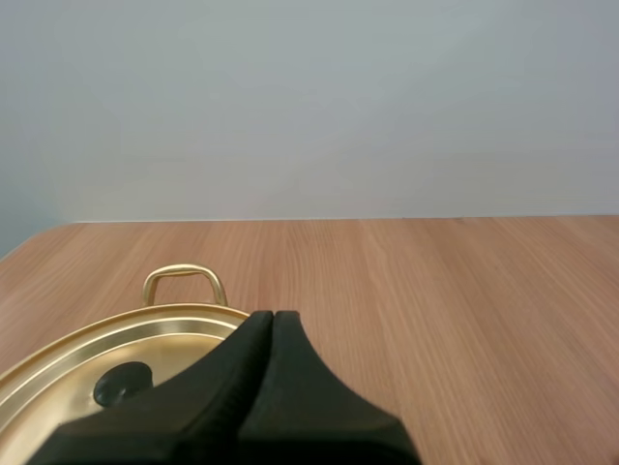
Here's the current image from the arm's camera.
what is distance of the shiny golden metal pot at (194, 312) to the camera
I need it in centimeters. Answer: It's roughly 23.8 cm from the lens.
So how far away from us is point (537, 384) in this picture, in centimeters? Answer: Depth: 26.9 cm.
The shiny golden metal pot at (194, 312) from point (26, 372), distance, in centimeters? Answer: Roughly 8.9 cm.
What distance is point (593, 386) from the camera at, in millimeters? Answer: Somewhere near 268 mm.
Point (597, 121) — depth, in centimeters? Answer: About 44.3 cm from the camera.
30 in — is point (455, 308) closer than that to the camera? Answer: Yes
